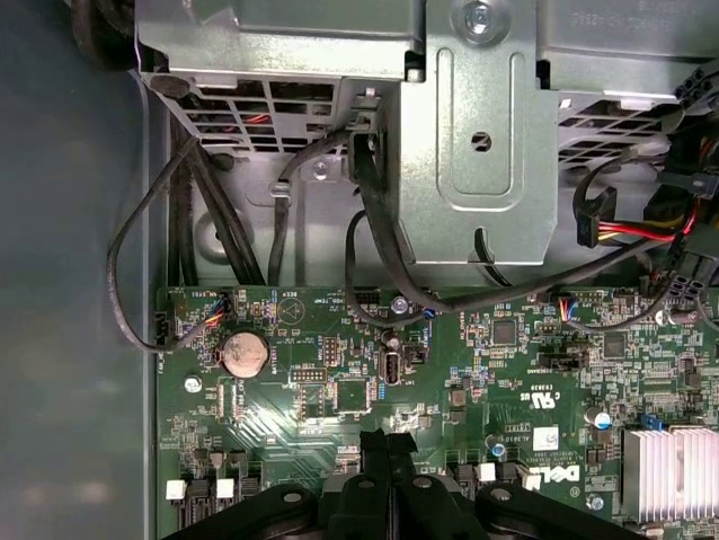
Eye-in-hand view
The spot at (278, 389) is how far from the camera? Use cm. Around 20.5 centimetres.
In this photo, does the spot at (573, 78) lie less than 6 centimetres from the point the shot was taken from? No.
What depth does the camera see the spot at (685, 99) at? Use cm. Around 13.5 centimetres.
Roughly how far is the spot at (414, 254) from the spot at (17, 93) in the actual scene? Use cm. Around 11.0 centimetres.
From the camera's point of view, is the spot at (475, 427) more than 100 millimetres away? Yes.
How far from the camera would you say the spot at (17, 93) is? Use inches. Around 4.4 inches.
